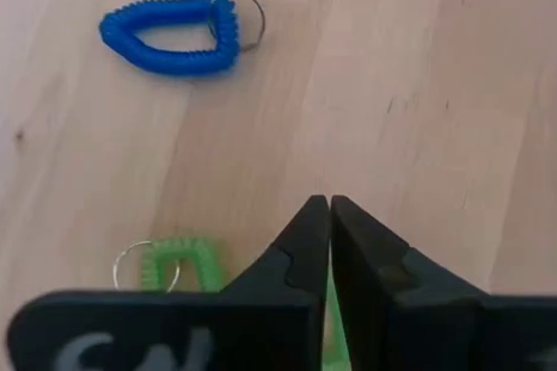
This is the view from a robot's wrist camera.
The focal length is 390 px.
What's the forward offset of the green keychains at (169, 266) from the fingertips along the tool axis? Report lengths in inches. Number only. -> 1.4
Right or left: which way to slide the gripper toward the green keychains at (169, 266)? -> left
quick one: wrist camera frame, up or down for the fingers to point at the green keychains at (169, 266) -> down
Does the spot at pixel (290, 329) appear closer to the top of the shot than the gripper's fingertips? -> no
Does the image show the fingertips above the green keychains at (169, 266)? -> yes
